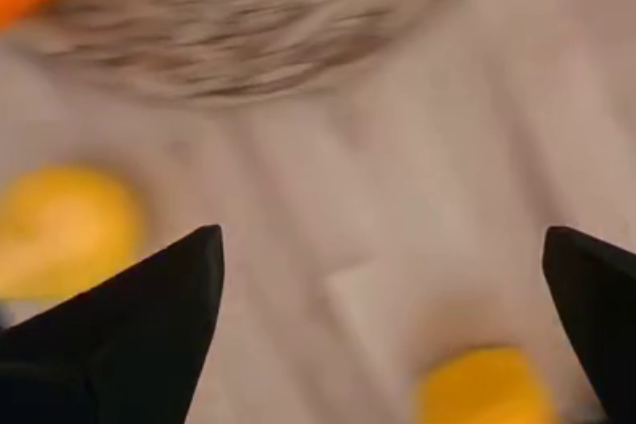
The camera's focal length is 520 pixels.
From the tips of the fingers, how far forward along the approach axis is the yellow pear seen at (x=60, y=233)? I need it in millimeters. No need to be exact. Answer: 117 millimeters
does the gripper need to shift right to line up with the yellow pear seen at (x=60, y=233)
Write 1 for yes and 0 for no. Answer: 0
